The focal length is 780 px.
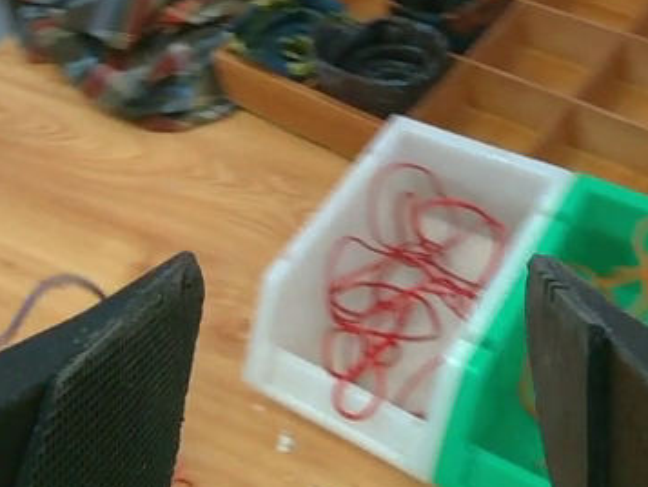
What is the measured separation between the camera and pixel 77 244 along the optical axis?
0.58 metres

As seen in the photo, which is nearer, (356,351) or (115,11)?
(356,351)

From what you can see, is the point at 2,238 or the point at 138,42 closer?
the point at 2,238

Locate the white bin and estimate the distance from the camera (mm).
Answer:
(296, 308), 447 mm

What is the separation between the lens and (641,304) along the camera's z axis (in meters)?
0.43

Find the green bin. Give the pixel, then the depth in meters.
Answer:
(487,440), 0.410 meters

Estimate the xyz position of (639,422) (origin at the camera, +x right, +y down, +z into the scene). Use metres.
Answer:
(0.032, 0.018, 0.078)

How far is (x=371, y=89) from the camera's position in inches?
20.41

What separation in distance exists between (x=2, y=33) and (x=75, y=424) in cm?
82.3

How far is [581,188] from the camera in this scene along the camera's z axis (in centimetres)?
42.5

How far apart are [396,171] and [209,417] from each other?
184mm

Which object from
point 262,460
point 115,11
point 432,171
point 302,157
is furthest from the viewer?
point 115,11

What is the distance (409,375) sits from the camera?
1.521 ft

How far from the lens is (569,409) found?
4.17 inches

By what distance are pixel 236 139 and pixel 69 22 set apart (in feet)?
0.69

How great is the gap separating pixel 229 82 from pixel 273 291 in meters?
0.25

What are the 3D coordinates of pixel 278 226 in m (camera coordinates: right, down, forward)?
(-0.030, -0.013, 0.558)

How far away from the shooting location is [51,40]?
704 millimetres

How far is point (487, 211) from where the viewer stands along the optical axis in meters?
0.49
